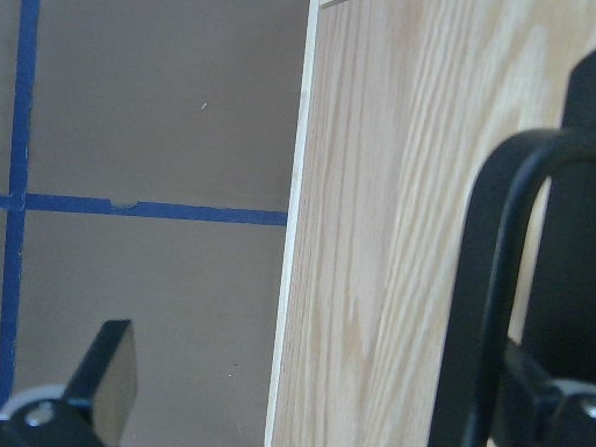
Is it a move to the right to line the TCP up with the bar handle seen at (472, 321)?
yes
